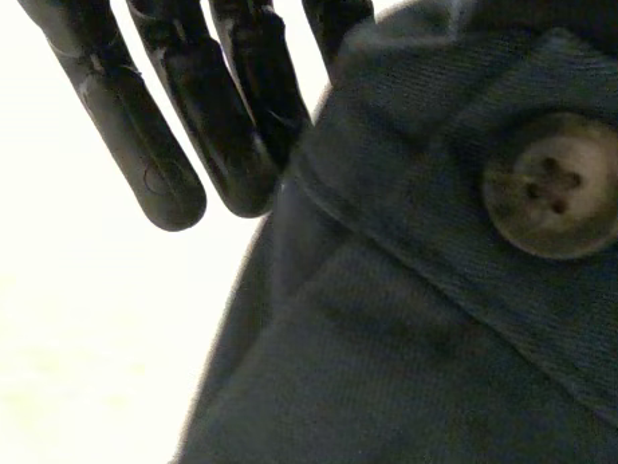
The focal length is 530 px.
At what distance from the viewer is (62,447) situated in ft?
1.67

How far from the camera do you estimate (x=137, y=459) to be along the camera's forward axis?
540mm

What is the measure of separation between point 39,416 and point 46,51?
39.9 cm

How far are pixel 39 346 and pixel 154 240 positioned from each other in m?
0.16

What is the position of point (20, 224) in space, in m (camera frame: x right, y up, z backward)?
(-0.296, 0.008, -0.542)

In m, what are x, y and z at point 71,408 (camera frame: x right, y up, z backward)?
(-0.233, -0.174, -0.522)

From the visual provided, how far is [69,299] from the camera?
54.7cm

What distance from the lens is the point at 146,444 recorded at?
0.55 metres

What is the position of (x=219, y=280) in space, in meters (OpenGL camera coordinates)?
(-0.108, -0.059, -0.638)

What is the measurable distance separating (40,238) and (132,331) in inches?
5.35

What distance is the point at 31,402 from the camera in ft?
1.66

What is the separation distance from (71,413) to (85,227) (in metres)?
0.19

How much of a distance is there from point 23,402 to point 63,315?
0.288 feet

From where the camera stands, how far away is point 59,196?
56.8cm

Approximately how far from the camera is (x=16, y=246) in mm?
535

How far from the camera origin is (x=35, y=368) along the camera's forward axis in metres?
0.52

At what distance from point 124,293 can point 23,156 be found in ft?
0.59

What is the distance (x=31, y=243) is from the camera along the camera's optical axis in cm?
54.2
